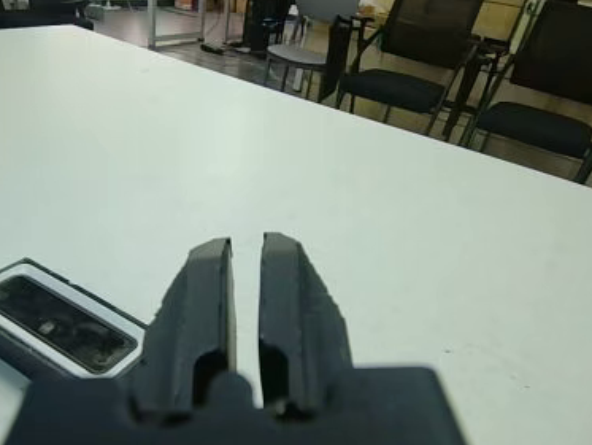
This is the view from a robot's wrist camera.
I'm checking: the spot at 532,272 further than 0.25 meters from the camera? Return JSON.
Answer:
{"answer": true}
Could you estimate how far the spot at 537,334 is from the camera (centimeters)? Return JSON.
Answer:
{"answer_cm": 32.6}
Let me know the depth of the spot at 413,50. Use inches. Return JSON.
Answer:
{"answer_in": 93.2}
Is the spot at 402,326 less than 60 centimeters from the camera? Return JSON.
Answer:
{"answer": true}
